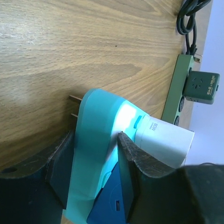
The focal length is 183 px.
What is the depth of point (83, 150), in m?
0.146
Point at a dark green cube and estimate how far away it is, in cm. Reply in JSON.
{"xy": [202, 86], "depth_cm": 36.9}
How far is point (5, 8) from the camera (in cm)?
10.1
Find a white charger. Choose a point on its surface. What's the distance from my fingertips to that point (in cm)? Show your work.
Where the fingertips would meet: at (95, 134), depth ≈ 14.9 cm
White charger: at (164, 140), depth ≈ 18.8 cm
Forward = object depth - fingertip depth = 18.8 - 14.9 = 3.9 cm
Right of the fingertips ≈ 7.0 cm
Down from the fingertips ≈ 1.1 cm
Total distance = √(forward² + right² + down²) = √(3.9² + 7.0² + 1.1²) = 8.1 cm
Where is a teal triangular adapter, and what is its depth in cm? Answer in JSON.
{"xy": [97, 140], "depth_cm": 13.8}
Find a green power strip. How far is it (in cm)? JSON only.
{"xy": [176, 93], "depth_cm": 39.7}
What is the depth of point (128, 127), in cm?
16.6
